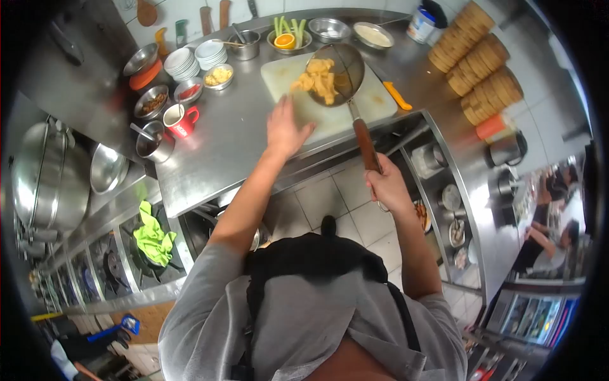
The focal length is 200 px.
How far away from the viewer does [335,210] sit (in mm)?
1374

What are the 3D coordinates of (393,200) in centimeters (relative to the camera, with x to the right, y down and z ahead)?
(17.6, 2.1, 34.0)

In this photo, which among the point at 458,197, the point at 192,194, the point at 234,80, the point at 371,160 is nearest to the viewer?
the point at 371,160

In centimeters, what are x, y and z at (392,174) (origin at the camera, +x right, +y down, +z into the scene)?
(18.1, -3.0, 35.4)

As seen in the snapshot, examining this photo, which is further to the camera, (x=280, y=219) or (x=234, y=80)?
(x=280, y=219)

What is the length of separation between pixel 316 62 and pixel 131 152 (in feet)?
2.03

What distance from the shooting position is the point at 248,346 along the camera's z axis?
0.460 feet

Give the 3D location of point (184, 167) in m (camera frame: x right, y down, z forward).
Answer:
(-0.355, -0.066, 0.521)

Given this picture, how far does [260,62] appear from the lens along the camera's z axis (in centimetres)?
67.1

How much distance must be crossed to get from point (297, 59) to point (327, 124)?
27.5 centimetres

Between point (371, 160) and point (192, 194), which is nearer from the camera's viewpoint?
point (371, 160)

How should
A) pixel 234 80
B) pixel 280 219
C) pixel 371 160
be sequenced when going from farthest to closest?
pixel 280 219 > pixel 234 80 > pixel 371 160

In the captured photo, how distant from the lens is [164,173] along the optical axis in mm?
513

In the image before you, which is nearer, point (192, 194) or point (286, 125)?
point (286, 125)

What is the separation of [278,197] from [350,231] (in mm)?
574

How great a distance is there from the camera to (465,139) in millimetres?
695

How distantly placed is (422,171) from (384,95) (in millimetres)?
538

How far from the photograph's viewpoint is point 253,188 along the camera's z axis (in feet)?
1.24

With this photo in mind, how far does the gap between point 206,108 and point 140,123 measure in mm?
237

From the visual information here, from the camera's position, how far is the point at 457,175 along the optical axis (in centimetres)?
62.1

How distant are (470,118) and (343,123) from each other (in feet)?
2.45

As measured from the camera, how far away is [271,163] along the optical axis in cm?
40.8

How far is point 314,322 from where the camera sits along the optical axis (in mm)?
177
